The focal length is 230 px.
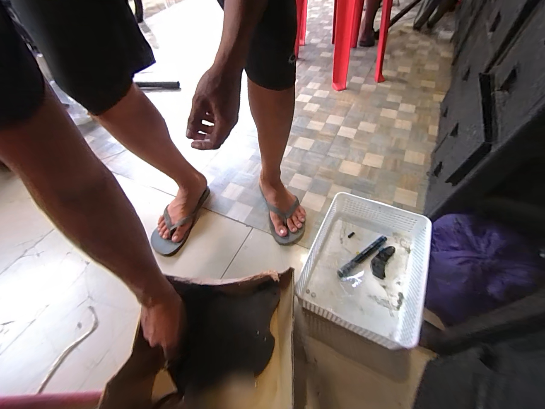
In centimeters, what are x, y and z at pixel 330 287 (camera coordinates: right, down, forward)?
(14.5, 20.6, 58.3)

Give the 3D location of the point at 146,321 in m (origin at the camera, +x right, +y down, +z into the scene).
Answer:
(-0.228, 0.212, 0.425)

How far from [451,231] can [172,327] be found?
60.5 cm

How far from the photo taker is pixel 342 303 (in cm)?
55.4

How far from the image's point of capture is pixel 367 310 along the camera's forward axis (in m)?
0.545

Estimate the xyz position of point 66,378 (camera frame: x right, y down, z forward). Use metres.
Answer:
(-0.447, 0.378, 0.508)

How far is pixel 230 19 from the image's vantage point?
1.077 feet

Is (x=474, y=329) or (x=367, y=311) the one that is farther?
(x=367, y=311)

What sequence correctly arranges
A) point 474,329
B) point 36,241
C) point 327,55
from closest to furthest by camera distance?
point 474,329, point 36,241, point 327,55

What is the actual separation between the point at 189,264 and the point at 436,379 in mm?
621

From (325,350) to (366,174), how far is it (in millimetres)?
569

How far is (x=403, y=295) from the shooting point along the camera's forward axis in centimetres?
55.8

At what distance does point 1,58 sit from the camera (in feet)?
0.573

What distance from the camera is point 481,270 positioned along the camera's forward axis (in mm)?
448

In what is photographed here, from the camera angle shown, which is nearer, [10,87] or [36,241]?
[10,87]

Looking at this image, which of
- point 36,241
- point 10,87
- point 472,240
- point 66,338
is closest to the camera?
point 10,87

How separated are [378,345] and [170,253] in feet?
1.857

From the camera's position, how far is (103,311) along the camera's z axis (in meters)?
0.600

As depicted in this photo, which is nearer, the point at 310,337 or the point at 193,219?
the point at 310,337

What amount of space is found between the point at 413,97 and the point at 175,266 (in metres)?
1.267

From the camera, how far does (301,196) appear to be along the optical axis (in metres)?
0.780

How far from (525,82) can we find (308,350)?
2.219 ft

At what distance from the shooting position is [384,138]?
0.944m
